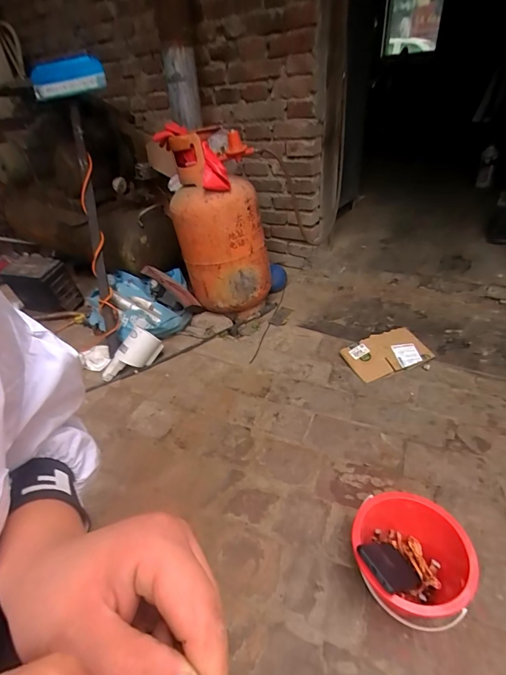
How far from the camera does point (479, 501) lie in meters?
0.749

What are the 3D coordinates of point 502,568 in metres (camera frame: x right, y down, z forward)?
(0.449, 0.415, 0.652)

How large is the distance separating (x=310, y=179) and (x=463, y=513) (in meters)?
1.186

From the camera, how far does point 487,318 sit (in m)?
1.222

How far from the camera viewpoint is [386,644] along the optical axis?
0.578 metres

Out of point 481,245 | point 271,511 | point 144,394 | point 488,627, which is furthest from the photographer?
point 481,245

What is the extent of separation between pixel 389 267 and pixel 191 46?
45.26 inches

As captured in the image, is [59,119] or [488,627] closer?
[488,627]

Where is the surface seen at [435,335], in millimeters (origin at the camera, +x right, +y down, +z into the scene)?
(595, -7, 1187)

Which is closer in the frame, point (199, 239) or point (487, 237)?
point (199, 239)

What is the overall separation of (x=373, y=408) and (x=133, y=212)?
3.661ft

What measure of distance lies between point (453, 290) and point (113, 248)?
4.204 feet

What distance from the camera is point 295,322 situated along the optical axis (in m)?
1.386

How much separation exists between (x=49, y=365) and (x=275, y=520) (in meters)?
0.641

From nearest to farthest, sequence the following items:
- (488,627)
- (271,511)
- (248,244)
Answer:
(488,627) < (271,511) < (248,244)

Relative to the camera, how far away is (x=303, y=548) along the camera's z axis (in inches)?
27.92

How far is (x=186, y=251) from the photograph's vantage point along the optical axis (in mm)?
1275

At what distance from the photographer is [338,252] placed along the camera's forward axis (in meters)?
1.605

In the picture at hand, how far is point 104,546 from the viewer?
0.167 meters

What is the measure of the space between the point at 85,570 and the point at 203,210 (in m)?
1.140

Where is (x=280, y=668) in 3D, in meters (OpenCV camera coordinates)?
(0.043, 0.518, 0.569)

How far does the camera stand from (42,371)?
273mm

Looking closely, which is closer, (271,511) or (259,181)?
(271,511)
